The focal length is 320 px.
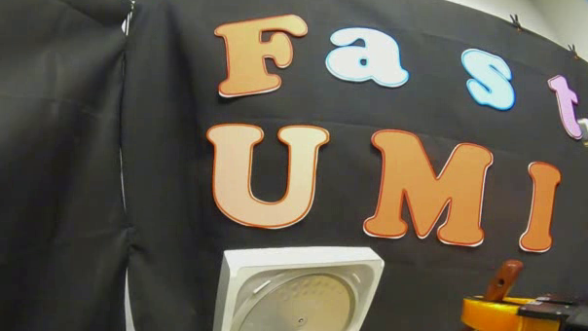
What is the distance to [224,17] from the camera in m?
0.88

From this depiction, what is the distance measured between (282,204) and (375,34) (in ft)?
2.10

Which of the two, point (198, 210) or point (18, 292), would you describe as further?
point (198, 210)

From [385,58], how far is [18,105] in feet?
3.03

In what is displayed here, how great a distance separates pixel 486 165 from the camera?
770mm

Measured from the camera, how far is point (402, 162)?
0.79 m

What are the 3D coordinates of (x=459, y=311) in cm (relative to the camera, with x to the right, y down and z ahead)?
(51.3, 43.0, 72.5)

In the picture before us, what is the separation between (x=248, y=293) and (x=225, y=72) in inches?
28.83

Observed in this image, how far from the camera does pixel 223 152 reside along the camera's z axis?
0.84 metres

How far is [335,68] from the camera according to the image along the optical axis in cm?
83.9

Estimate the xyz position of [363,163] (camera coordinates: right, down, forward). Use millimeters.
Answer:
(180, -12, 797)

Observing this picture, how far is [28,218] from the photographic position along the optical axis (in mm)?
471

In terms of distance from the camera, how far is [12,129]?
444 millimetres

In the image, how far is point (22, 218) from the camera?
455mm

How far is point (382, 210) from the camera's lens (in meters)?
0.78

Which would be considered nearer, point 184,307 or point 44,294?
point 44,294

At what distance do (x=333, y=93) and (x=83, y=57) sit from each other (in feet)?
2.26

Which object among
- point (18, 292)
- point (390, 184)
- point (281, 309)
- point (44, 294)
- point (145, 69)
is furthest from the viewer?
point (145, 69)

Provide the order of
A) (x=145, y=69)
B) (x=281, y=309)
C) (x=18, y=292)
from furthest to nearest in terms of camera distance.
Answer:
1. (x=145, y=69)
2. (x=18, y=292)
3. (x=281, y=309)

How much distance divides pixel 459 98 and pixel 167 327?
1200mm

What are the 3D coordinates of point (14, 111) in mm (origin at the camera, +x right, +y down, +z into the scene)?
(-557, -176, 450)

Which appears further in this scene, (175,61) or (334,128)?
(175,61)

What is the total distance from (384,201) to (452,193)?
201 mm
